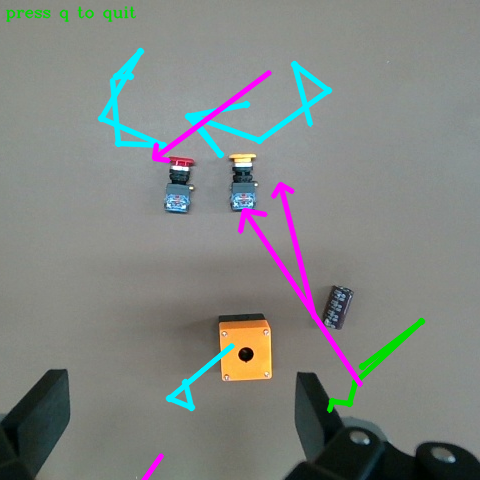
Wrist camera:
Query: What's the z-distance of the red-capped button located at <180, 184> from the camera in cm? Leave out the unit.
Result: 55.9
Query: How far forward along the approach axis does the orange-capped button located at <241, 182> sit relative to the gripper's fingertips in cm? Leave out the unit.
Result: 40.1
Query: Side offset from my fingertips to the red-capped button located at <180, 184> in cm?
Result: left: 3.0
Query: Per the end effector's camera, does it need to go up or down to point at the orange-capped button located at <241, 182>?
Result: up
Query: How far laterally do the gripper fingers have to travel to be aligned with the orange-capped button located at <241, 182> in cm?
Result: right: 5.7
